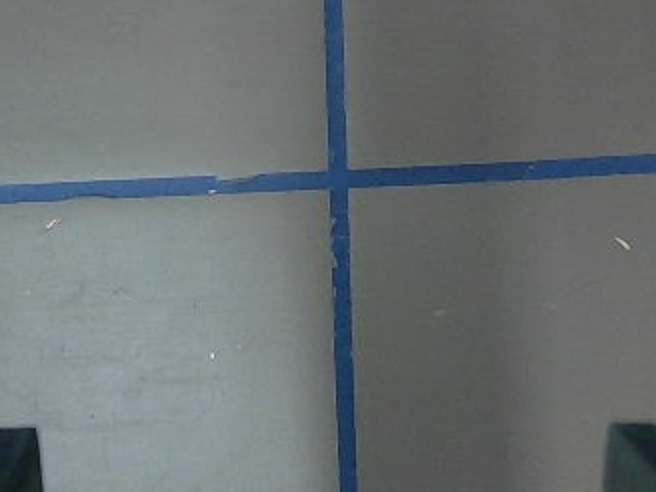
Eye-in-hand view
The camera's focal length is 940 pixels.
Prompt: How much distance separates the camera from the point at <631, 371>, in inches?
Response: The depth is 20.3 in.

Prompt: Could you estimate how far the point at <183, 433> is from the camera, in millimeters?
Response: The depth is 510 mm.

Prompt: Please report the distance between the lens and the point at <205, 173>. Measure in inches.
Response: Close to 19.3 in.

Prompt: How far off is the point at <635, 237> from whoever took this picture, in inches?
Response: Around 19.9 in.

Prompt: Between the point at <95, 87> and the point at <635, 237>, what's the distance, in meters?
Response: Roughly 0.295 m.

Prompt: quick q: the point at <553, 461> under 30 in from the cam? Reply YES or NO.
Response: YES

